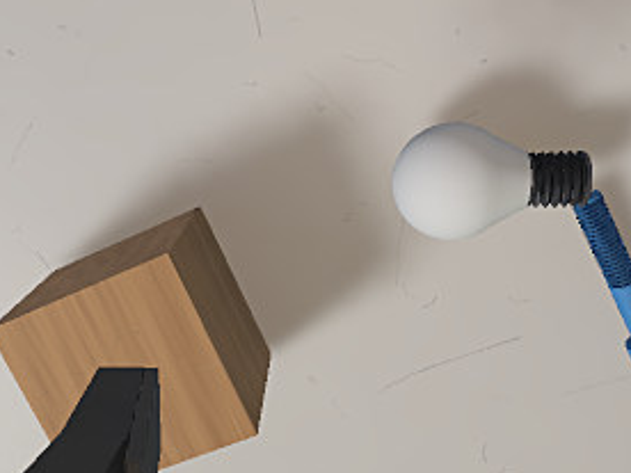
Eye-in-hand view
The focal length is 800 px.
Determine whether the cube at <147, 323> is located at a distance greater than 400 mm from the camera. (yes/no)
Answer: no
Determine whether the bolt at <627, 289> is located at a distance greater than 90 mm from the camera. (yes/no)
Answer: yes
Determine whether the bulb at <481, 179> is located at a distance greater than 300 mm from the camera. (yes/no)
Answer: no
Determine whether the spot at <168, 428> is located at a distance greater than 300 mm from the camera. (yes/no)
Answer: no
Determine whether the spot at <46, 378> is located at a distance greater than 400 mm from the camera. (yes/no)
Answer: no
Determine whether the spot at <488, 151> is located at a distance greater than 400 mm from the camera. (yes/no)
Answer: no
